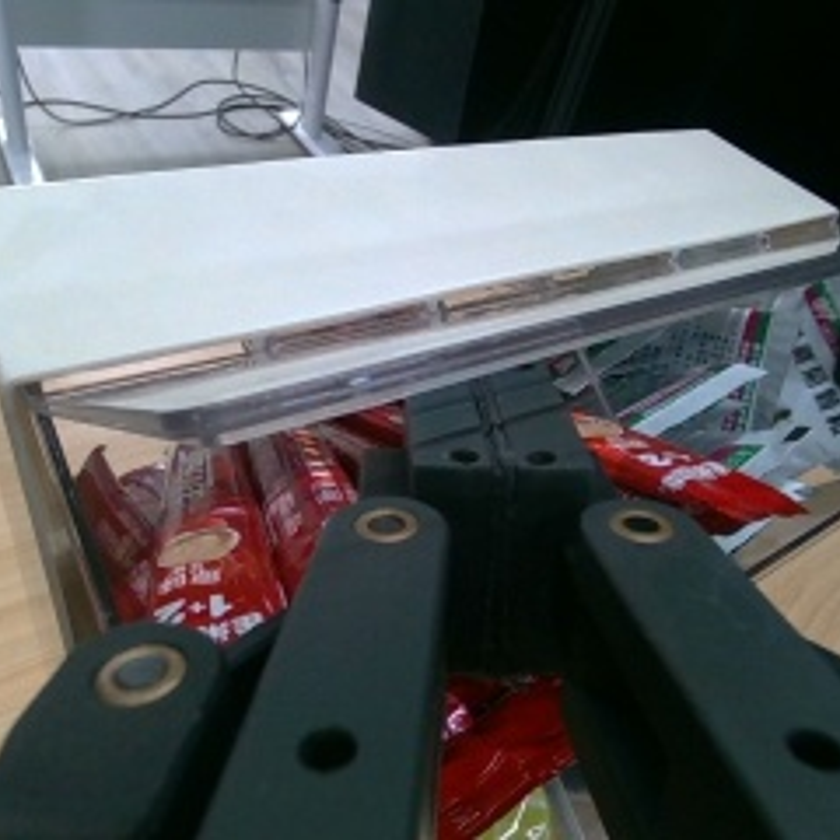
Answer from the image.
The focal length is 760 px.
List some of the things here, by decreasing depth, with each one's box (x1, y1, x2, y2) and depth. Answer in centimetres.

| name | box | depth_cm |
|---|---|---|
| red snack packet | [248, 427, 357, 598] | 16.7 |
| red snack packet | [574, 413, 805, 536] | 15.5 |
| red snack packet | [150, 448, 287, 644] | 14.1 |
| red snack packet | [438, 679, 574, 840] | 13.7 |
| red snack packet | [441, 676, 511, 742] | 13.4 |

